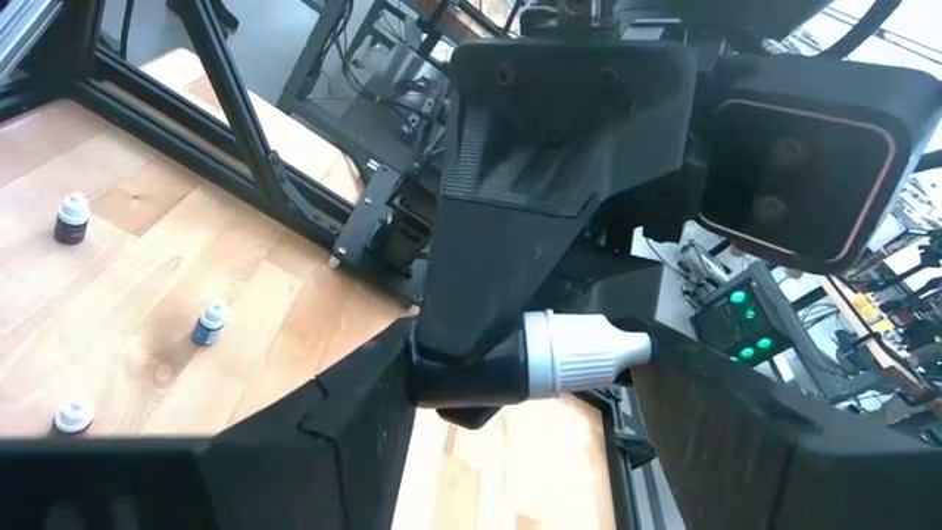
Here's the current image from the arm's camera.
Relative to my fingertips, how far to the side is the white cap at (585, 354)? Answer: right 12 mm
